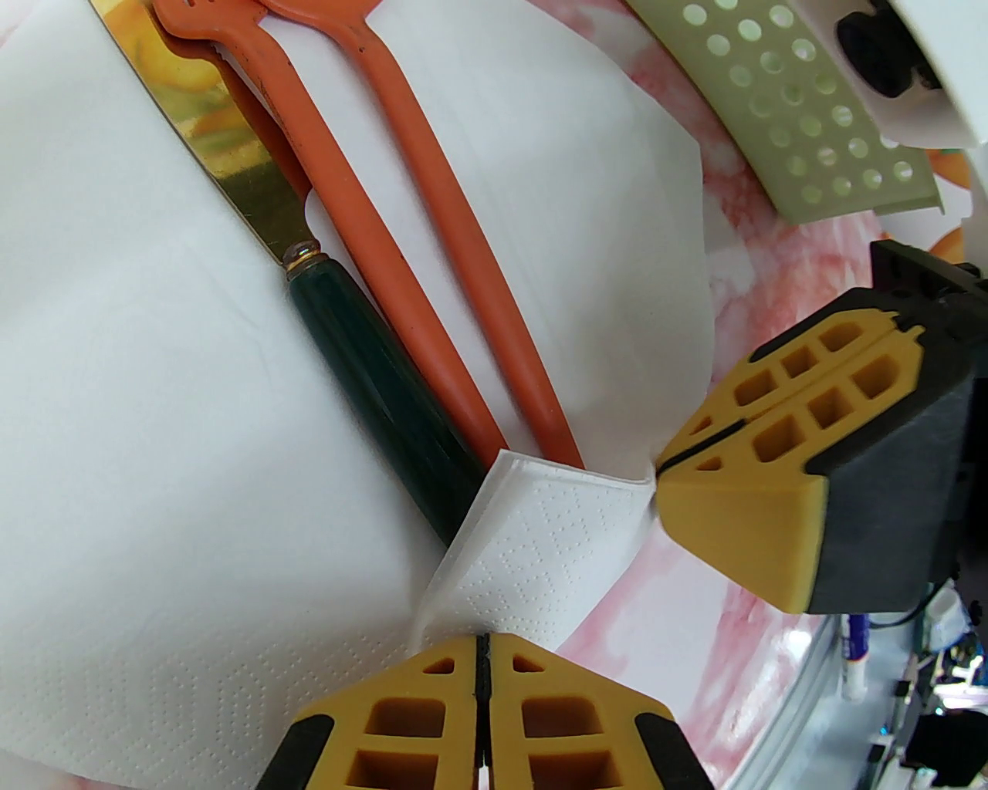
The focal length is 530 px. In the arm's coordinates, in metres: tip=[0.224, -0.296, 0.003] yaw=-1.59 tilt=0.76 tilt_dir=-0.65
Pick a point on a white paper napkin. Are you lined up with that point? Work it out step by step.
White paper napkin: pixel (214, 555)
Going straight down, the gripper lands at: (454, 637)
Error right in the picture ≈ -0.043 m
Error up in the picture ≈ 0.019 m
Picture right, in the arm's axes = (cos(yaw), sin(yaw)) = (cos(-1.59), sin(-1.59)) = (-0.019, -1.000)
Picture up, in the arm's axes = (-sin(yaw), cos(yaw)) = (1.000, -0.019)
Move = error right × picture right + error up × picture up = -0.043 × (-0.019, -1.000) + 0.019 × (1.000, -0.019) = (0.020, 0.043) m
New position = tip + move = (0.224, -0.296) + (0.020, 0.043) = (0.244, -0.253) m
Length of the move = √(0.020² + 0.043²) = 0.047 m
Lined up (within 0.02 m)? 0.047 ≥ 0.02, so no
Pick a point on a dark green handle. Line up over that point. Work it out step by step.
Dark green handle: pixel (410, 423)
Going straight down, the gripper lands at: (454, 637)
Error right in the picture ≈ -0.012 m
Error up in the picture ≈ 0.041 m
Picture right, in the arm's axes = (cos(yaw), sin(yaw)) = (cos(-1.59), sin(-1.59)) = (-0.019, -1.000)
Picture up, in the arm's axes = (-sin(yaw), cos(yaw)) = (1.000, -0.019)
Move = error right × picture right + error up × picture up = -0.012 × (-0.019, -1.000) + 0.041 × (1.000, -0.019) = (0.041, 0.011) m
New position = tip + move = (0.224, -0.296) + (0.041, 0.011) = (0.265, -0.285) m
Length of the move = √(0.041² + 0.011²) = 0.042 m
Lined up already (within 0.02 m)? 0.042 ≥ 0.02, so no
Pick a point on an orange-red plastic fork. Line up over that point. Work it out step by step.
Orange-red plastic fork: pixel (231, 25)
Going straight down, the gripper lands at: (454, 637)
Error right in the picture ≈ -0.054 m
Error up in the picture ≈ 0.112 m
Picture right, in the arm's axes = (cos(yaw), sin(yaw)) = (cos(-1.59), sin(-1.59)) = (-0.019, -1.000)
Picture up, in the arm's axes = (-sin(yaw), cos(yaw)) = (1.000, -0.019)
Move = error right × picture right + error up × picture up = -0.054 × (-0.019, -1.000) + 0.112 × (1.000, -0.019) = (0.113, 0.052) m
New position = tip + move = (0.224, -0.296) + (0.113, 0.052) = (0.337, -0.244) m
Length of the move = √(0.113² + 0.052²) = 0.124 m
Lined up already (within 0.02 m)? 0.124 ≥ 0.02, so no
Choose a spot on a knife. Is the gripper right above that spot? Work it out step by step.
Knife: pixel (228, 129)
Going straight down, the gripper lands at: (454, 637)
Error right in the picture ≈ -0.049 m
Error up in the picture ≈ 0.089 m
Picture right, in the arm's axes = (cos(yaw), sin(yaw)) = (cos(-1.59), sin(-1.59)) = (-0.019, -1.000)
Picture up, in the arm's axes = (-sin(yaw), cos(yaw)) = (1.000, -0.019)
Move = error right × picture right + error up × picture up = -0.049 × (-0.019, -1.000) + 0.089 × (1.000, -0.019) = (0.090, 0.047) m
New position = tip + move = (0.224, -0.296) + (0.090, 0.047) = (0.314, -0.249) m
Length of the move = √(0.090² + 0.047²) = 0.102 m
Lined up (within 0.02 m)? 0.102 ≥ 0.02, so no
